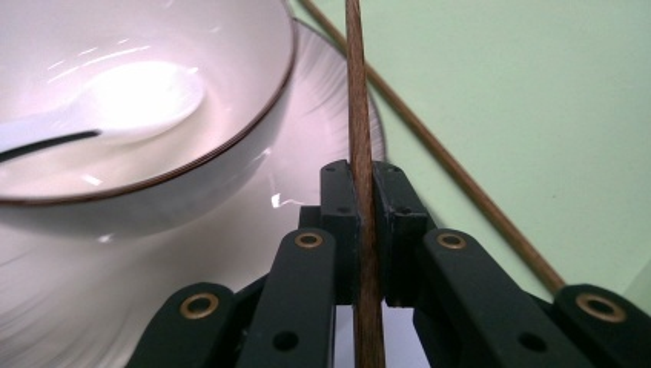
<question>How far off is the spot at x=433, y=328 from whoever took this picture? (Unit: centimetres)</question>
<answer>6.8 cm.</answer>
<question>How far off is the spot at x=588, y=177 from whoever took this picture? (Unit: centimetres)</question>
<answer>19.1 cm.</answer>
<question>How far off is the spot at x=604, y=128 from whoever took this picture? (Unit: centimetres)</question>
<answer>21.1 cm.</answer>
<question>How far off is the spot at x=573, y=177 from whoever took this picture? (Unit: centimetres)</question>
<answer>19.0 cm.</answer>
